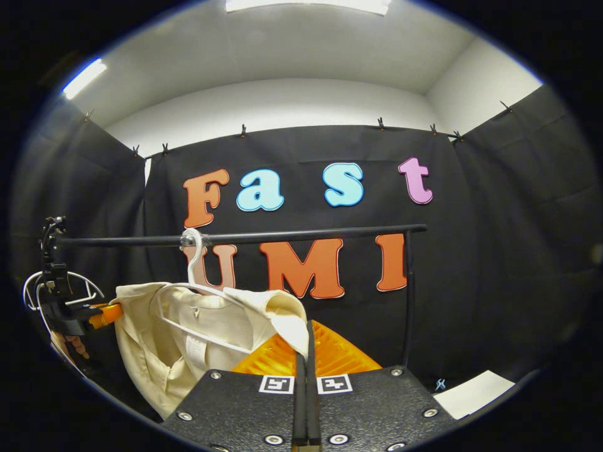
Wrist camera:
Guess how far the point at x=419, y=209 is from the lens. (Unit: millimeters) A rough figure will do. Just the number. 947
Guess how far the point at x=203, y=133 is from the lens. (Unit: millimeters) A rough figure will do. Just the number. 1132
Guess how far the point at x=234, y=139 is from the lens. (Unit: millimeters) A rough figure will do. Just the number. 1115
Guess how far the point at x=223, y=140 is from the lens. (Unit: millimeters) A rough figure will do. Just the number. 1116
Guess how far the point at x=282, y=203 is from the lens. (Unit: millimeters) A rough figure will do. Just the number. 1011
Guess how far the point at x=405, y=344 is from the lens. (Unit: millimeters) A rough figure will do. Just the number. 354
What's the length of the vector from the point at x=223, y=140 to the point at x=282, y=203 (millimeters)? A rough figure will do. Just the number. 643
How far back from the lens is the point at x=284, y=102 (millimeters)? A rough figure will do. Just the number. 1158
